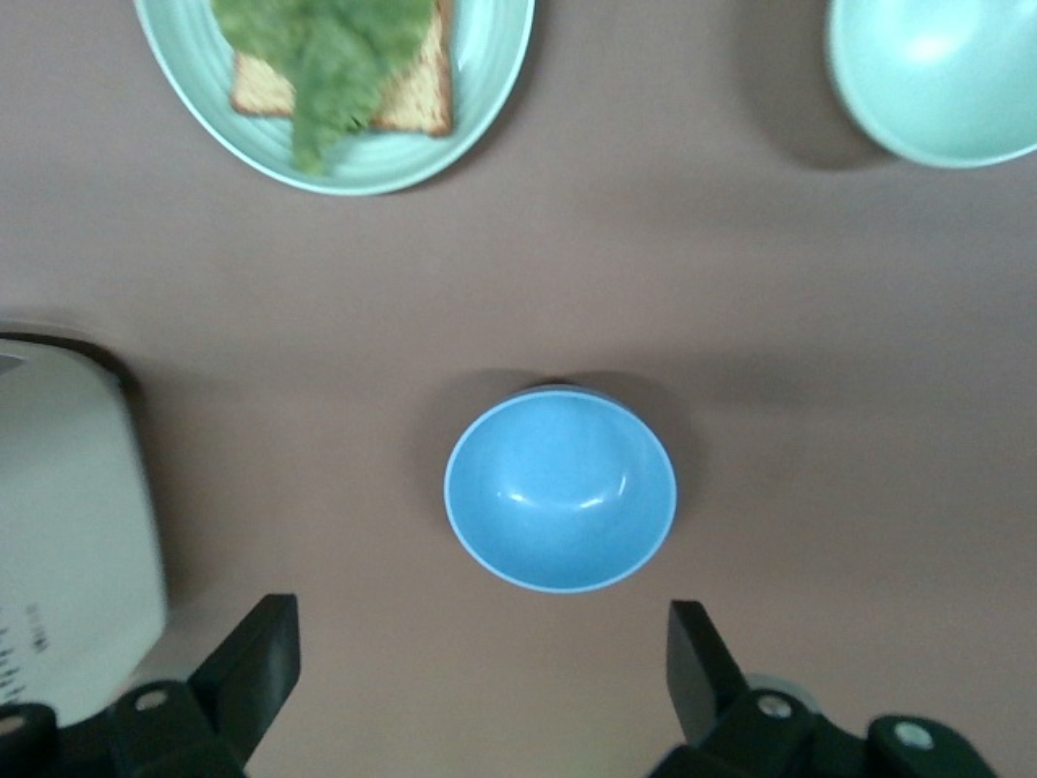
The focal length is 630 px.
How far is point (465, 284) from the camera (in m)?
0.38
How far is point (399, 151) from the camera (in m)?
0.34
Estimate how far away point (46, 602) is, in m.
0.35
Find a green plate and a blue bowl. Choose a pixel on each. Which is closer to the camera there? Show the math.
Green plate: pixel (373, 162), depth ≈ 34.5 cm
Blue bowl: pixel (559, 485), depth ≈ 41.3 cm
Compare the depths: 34.5 < 41.3
Closer: green plate
